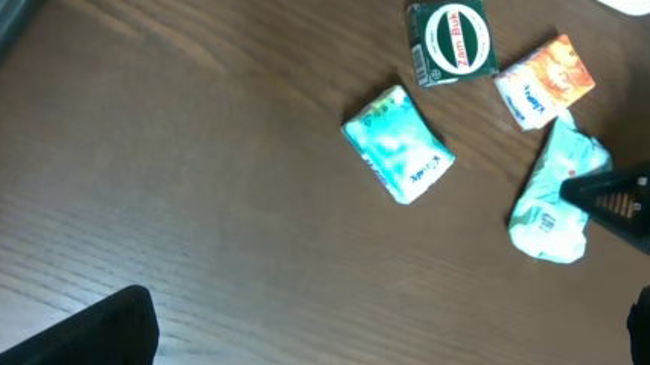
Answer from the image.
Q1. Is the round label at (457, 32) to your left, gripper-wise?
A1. No

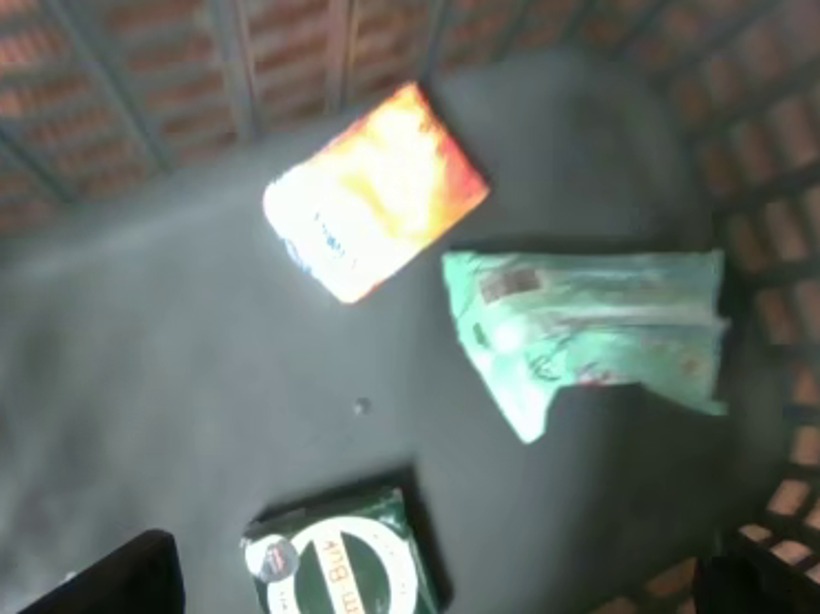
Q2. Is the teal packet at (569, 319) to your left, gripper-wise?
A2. No

